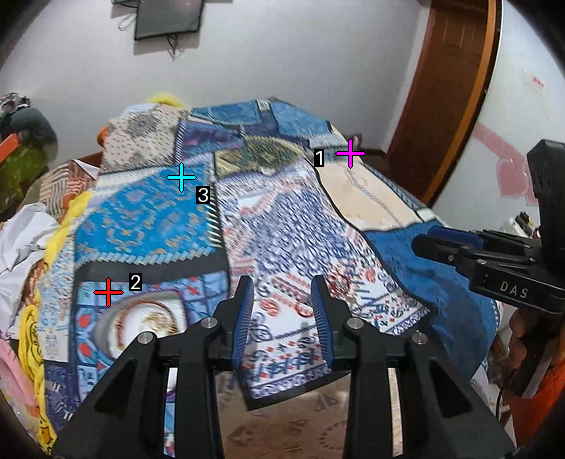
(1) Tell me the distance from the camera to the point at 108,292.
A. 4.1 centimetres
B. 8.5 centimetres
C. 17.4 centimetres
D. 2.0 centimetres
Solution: C.
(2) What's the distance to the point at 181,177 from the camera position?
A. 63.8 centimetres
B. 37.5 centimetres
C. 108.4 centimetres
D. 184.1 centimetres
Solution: B.
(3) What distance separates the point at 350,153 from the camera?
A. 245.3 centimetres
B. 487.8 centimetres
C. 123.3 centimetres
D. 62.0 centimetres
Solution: D.
